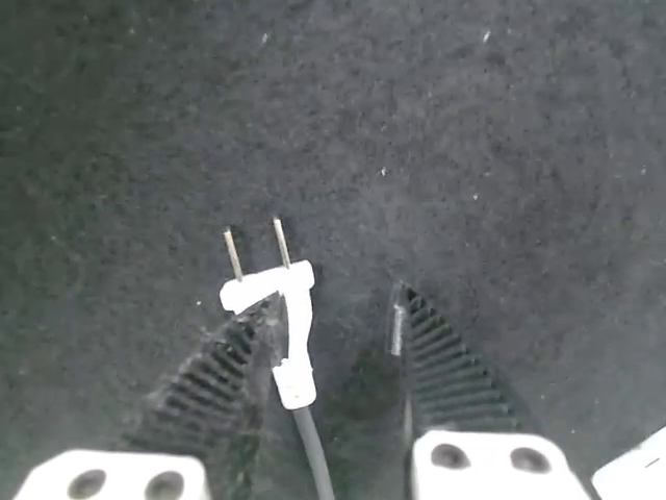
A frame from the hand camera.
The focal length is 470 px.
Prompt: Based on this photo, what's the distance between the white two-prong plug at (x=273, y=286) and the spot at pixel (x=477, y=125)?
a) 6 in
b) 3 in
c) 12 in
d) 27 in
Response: b)

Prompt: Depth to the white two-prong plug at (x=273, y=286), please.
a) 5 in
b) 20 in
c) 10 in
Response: a)

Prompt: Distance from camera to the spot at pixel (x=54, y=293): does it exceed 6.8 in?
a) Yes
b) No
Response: b)

